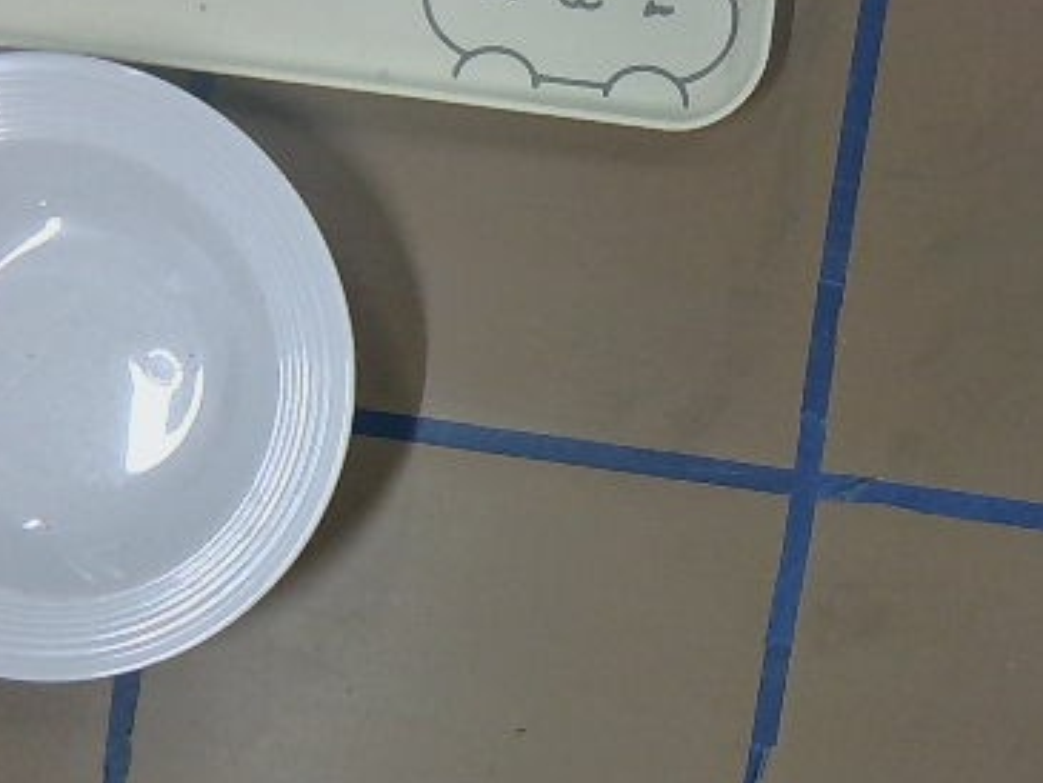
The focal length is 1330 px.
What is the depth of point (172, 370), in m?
0.497
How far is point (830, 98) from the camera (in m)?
0.494
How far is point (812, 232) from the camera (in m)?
0.498
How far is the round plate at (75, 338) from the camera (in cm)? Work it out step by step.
Actual size: about 22.3 cm
Edge pixels: (74, 58), (74, 678)
Size in the image = 678 - 58 = 620 px
Distance = focal length * actual size / size in the image = 1330 * 22.3 / 620 = 47.8 cm
